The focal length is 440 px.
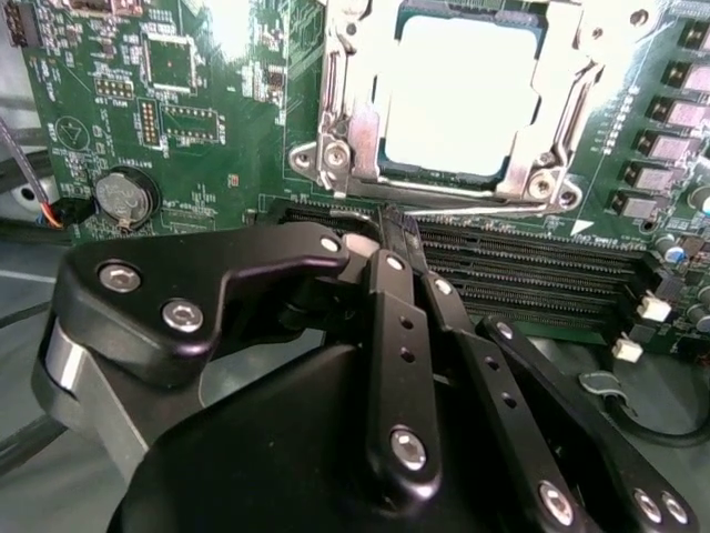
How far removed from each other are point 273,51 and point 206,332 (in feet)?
0.335

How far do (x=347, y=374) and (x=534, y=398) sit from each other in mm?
48

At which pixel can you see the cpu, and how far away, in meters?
[455,94], 0.133 meters

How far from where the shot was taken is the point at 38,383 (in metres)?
0.079

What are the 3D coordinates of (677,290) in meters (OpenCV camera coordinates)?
(0.110, 0.009, 0.148)

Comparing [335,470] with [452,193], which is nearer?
[335,470]

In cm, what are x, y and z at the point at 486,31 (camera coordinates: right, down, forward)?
(3.8, -6.6, 12.4)

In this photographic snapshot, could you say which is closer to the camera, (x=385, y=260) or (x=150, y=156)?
(x=385, y=260)

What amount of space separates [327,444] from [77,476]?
9.2 cm

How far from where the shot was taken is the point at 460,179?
5.84 inches

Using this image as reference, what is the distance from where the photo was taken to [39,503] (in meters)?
0.111

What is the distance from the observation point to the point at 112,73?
14.6 cm

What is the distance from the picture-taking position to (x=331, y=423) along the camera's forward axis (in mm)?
71

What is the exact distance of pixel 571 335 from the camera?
184mm

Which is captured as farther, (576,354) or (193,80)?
(576,354)

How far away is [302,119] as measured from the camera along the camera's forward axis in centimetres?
14.8

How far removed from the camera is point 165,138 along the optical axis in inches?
6.16

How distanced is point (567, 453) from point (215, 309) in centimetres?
7.6
